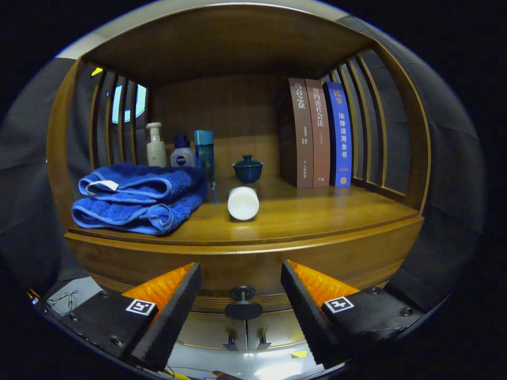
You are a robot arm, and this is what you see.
**Looking at this photo, what's the depth of the pale pump bottle at pixel (156, 144) in inches? Round it. Leave out the unit.**
13

**I need to know which is nearer the camera, the short white-and-blue bottle at pixel (181, 153) or the white cylinder.**
white cylinder

**Checking: how far is the tall teal bottle at pixel (204, 151) from the glossy brown table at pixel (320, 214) in inches? Round it. Leave out the unit.**
10

**Which is more close to camera, the tall teal bottle at pixel (204, 151) or the glossy brown table?**
glossy brown table

**between the folded blue towel and the small dark blue lidded cup which is further from camera**
small dark blue lidded cup

